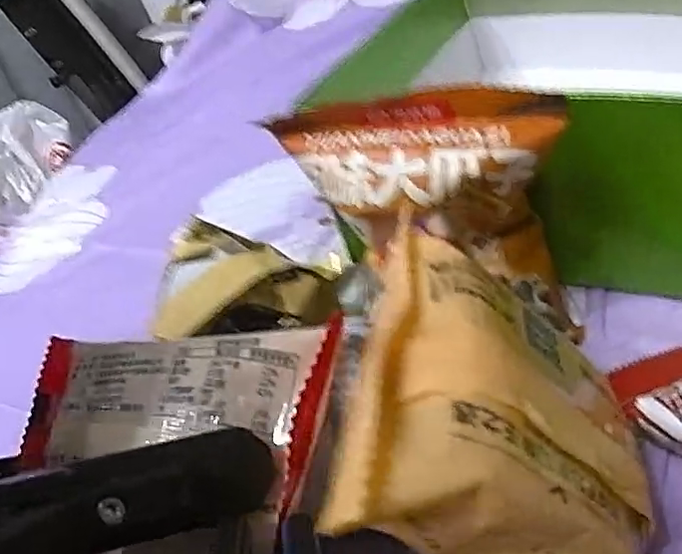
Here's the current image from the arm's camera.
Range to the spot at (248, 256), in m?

Somewhere near 0.19 m.

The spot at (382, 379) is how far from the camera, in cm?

That's 10 cm.

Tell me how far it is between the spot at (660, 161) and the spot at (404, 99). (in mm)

Roughly 75 mm in a straight line.

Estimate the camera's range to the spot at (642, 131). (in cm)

Roughly 15 cm from the viewpoint.

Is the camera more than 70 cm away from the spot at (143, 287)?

no

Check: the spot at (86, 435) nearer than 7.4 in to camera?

yes

